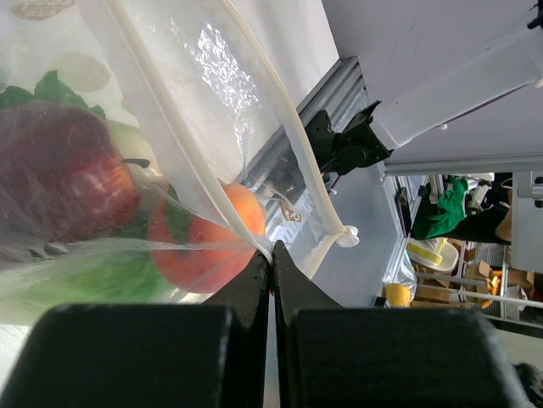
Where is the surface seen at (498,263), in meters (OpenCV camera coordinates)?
(2.814, 0.762, 4.067)

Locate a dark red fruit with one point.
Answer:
(59, 178)

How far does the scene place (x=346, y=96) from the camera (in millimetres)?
684

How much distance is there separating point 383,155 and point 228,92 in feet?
0.748

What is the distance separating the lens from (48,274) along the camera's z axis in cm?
20.5

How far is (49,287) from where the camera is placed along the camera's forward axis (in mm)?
209

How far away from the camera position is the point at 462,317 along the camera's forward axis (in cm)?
3.3

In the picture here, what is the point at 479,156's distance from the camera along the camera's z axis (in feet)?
2.436

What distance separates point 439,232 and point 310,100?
1146 millimetres

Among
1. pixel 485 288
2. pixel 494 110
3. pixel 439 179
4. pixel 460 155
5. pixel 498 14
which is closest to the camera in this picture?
pixel 498 14

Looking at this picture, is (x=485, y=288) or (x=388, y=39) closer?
(x=388, y=39)

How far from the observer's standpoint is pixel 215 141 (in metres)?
0.405

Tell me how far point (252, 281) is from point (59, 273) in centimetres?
17.2

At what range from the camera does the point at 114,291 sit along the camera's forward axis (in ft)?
0.719

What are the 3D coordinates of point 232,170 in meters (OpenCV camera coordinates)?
(-0.054, -0.042, 0.431)

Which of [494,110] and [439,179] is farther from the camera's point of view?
[439,179]

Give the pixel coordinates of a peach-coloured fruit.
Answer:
(204, 246)

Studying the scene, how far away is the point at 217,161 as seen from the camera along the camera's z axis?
1.343 feet

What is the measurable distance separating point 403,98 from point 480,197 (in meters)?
1.101
